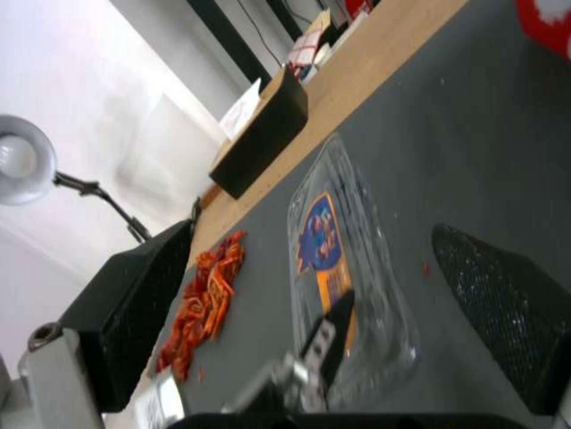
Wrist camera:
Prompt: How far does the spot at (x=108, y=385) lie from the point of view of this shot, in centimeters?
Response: 7.0 centimeters

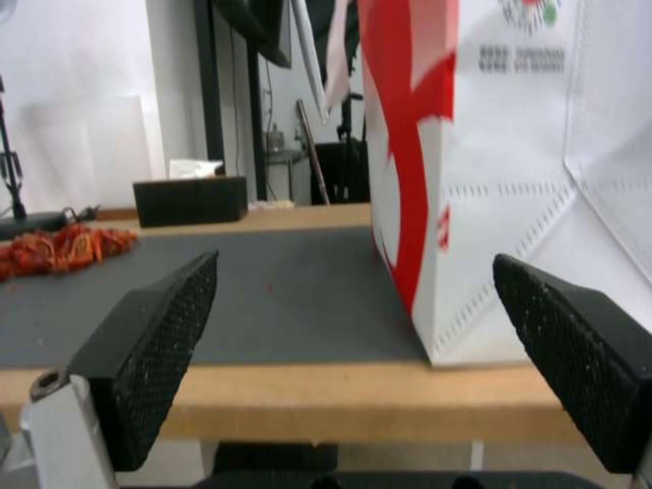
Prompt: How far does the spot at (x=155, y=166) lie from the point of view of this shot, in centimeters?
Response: 85.5 centimeters

